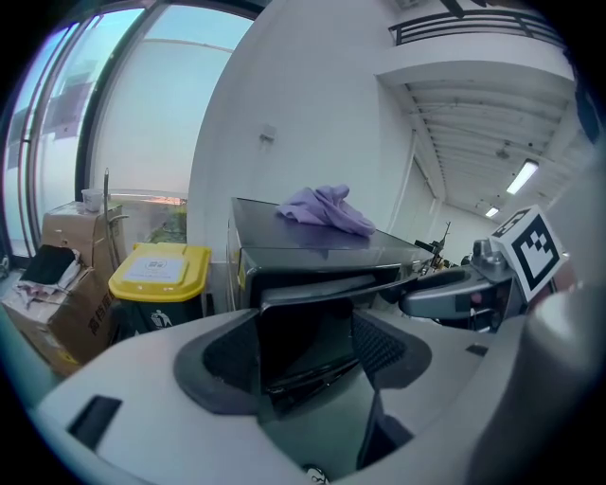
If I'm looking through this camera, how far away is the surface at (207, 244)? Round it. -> Approx. 0.74 m
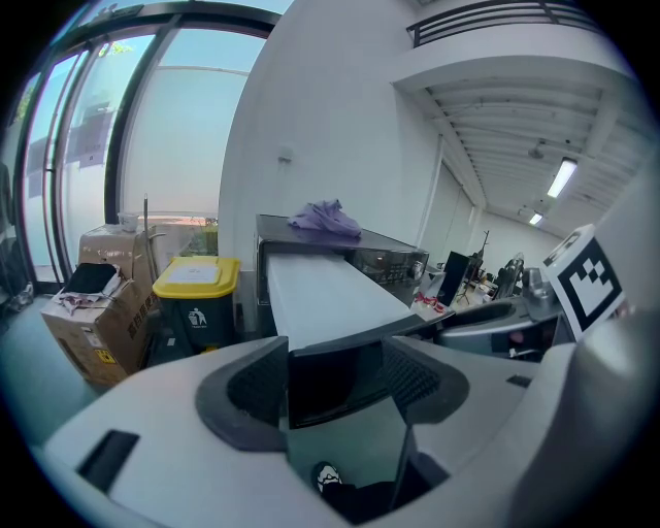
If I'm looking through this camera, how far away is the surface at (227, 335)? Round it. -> Approx. 0.66 m
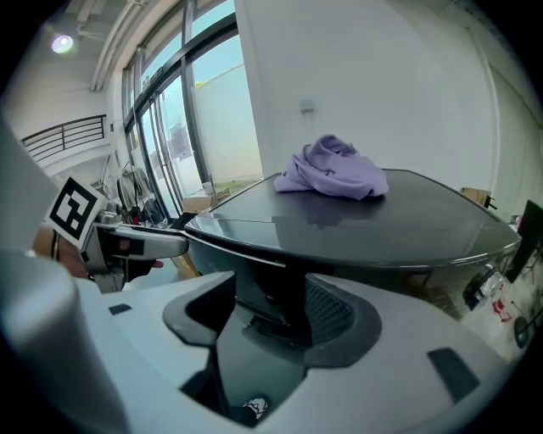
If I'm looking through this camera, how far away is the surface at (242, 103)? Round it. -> Approx. 0.99 m
